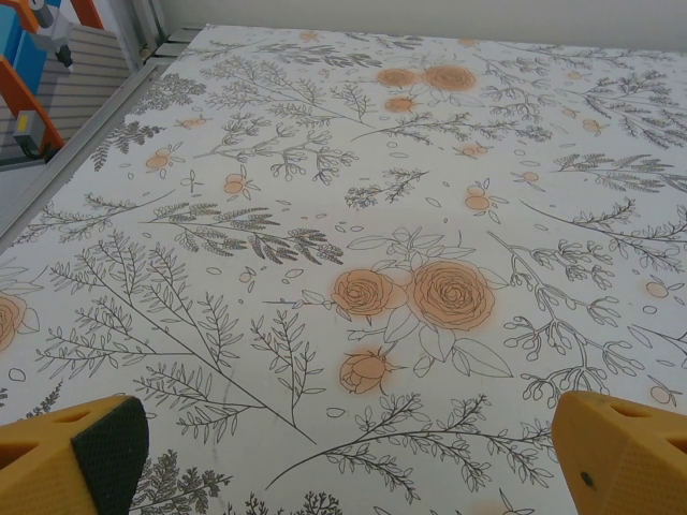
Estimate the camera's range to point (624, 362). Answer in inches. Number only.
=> 6.9
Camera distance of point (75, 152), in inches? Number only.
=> 11.3
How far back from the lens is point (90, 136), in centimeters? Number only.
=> 30.0
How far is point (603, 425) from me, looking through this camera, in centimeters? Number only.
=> 7.6
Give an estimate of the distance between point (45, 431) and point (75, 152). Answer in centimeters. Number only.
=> 27.0
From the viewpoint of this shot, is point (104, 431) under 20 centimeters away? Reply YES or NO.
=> YES.
